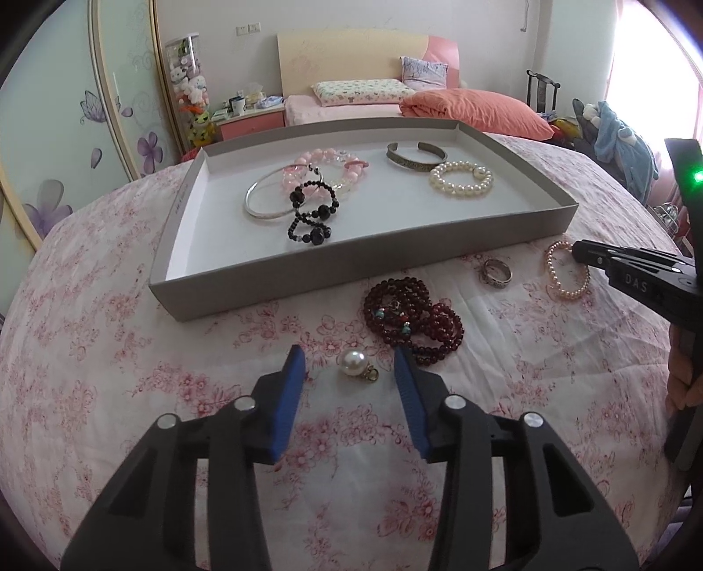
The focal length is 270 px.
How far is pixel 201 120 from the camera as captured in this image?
4.621 feet

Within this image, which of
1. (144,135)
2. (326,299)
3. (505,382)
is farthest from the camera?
(144,135)

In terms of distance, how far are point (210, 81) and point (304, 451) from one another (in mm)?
2252

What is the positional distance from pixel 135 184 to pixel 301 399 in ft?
1.270

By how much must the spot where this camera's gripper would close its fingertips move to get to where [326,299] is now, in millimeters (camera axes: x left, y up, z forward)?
(13, 27, 20)

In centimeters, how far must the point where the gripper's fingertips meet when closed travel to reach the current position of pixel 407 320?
3.4

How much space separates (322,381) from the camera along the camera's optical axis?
4.77 inches

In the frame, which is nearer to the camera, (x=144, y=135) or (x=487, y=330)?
(x=487, y=330)

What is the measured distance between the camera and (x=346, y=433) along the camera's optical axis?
105 millimetres

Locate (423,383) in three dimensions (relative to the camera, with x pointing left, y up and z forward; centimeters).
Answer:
(-2.5, -3.3, 8.6)

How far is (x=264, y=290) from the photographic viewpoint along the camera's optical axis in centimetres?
13.9

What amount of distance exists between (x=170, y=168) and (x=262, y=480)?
15.26 inches

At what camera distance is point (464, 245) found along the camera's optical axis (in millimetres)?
159

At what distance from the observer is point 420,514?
80 mm

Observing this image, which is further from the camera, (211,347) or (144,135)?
(144,135)

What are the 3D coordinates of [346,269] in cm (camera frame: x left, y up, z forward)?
(0.2, 0.9, 14.5)

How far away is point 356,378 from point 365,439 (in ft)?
0.096

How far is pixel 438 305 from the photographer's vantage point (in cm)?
13.4

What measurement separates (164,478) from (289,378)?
0.056 metres

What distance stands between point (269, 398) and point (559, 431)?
0.143 meters

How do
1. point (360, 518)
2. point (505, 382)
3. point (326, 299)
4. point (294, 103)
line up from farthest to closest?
point (294, 103), point (326, 299), point (505, 382), point (360, 518)

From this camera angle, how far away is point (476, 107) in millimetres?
903

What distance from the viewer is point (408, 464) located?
9.5 centimetres

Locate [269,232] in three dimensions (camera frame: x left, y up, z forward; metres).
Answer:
(0.058, 0.039, 0.186)

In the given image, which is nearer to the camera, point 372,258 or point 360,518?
point 360,518

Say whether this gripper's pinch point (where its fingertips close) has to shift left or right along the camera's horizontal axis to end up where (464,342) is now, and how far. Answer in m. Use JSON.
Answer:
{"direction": "right", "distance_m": 0.061}

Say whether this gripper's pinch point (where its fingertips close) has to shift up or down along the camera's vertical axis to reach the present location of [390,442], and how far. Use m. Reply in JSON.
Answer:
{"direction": "down", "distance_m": 0.033}
